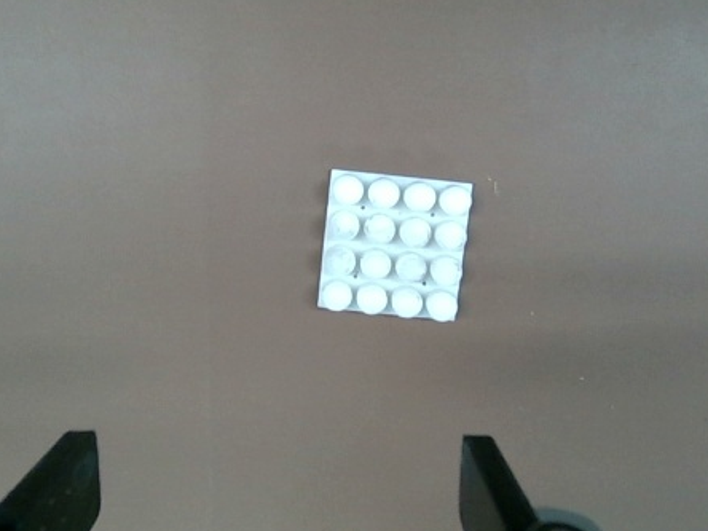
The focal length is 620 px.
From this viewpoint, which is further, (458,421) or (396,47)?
(458,421)

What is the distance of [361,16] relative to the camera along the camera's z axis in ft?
1.727

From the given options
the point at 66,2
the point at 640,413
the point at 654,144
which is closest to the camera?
the point at 66,2

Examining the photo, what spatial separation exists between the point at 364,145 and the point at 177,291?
217 millimetres

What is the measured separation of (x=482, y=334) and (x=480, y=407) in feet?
0.234

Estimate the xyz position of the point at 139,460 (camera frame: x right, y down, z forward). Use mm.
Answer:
(-207, 187, 597)

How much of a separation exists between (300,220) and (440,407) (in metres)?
0.220

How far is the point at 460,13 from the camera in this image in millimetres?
529

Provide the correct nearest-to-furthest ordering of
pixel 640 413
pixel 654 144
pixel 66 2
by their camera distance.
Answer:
1. pixel 66 2
2. pixel 654 144
3. pixel 640 413

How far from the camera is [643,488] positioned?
2.023ft

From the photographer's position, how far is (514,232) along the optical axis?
56.7cm

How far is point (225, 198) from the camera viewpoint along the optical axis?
0.553 metres

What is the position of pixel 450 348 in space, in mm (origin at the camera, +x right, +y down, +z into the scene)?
(89, 76, 586)

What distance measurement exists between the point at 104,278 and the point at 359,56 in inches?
12.13

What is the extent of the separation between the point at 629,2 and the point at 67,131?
1.673 feet

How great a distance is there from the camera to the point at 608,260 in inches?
22.62

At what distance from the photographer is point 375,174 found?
0.549 m

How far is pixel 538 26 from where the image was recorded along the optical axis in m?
0.533

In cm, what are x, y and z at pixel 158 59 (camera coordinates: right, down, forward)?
(-17.3, -18.2, 52.7)

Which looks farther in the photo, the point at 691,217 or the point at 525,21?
the point at 691,217

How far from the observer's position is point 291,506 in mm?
610

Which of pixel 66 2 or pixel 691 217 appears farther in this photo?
pixel 691 217

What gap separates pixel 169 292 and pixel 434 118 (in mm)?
289
